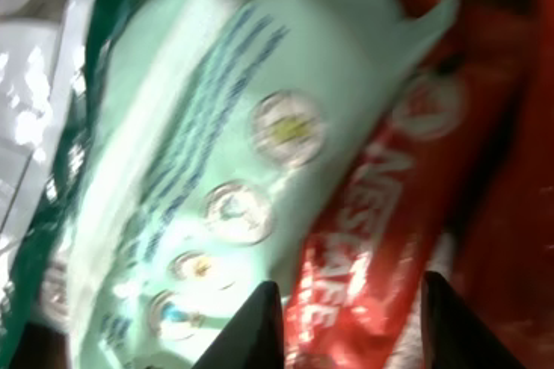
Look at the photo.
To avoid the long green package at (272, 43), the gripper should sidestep right.
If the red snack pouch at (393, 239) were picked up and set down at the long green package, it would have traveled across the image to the left.
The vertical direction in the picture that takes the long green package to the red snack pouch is down.
